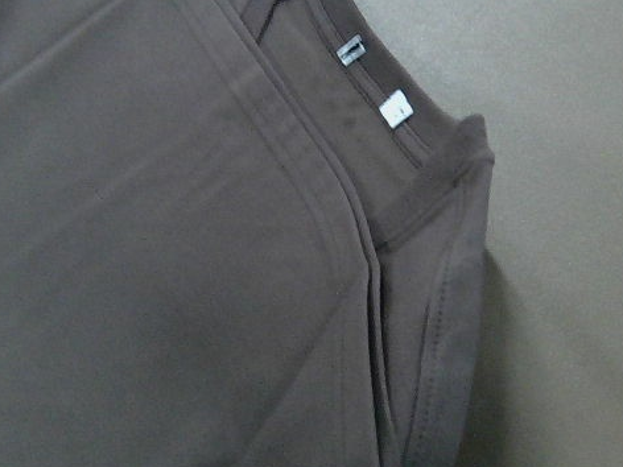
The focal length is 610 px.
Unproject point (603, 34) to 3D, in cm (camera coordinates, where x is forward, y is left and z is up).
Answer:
(28.4, -14.0, 9.5)

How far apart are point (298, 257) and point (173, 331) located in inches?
2.86

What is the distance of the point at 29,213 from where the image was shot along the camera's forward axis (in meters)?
0.339

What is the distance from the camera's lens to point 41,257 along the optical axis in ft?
1.085

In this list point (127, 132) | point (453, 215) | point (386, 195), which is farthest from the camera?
point (127, 132)

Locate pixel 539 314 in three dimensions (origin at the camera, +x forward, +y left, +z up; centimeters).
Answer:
(26.2, -9.8, -3.5)

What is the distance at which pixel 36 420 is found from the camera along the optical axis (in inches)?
12.16

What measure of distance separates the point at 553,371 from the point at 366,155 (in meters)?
0.124

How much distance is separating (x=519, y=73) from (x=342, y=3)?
0.095 m

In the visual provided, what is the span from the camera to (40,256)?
1.086 ft

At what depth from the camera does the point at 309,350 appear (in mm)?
273

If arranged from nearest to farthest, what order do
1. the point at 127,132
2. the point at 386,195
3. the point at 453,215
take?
the point at 453,215 < the point at 386,195 < the point at 127,132

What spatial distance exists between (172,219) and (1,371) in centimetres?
11.8

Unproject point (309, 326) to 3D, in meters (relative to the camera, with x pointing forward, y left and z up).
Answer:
(0.276, 0.001, -0.042)

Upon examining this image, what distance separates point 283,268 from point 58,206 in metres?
0.136

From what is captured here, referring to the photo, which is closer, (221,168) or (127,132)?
(221,168)

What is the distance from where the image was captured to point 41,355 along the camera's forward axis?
317 mm

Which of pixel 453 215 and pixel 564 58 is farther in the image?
pixel 564 58

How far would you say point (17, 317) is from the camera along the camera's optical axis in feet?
1.071

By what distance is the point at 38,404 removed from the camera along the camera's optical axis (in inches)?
12.24

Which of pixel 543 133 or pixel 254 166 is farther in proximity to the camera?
pixel 254 166

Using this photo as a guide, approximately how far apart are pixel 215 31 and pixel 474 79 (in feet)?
0.457

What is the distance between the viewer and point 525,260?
26.9cm
